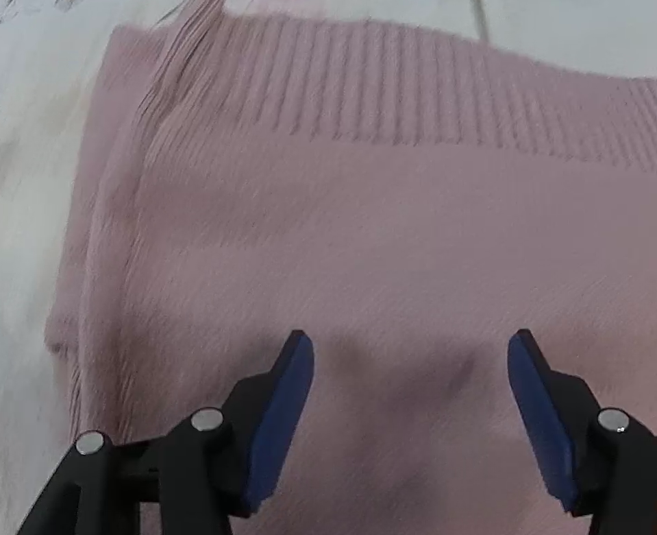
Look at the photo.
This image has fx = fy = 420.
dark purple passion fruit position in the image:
dark purple passion fruit not visible
point (343, 422) camera range (centimetres):
13.4
dusty-pink knitted sweater position in the image:
(443, 267)
real distance point (638, 341) to point (496, 524) (centimetres):
9.6
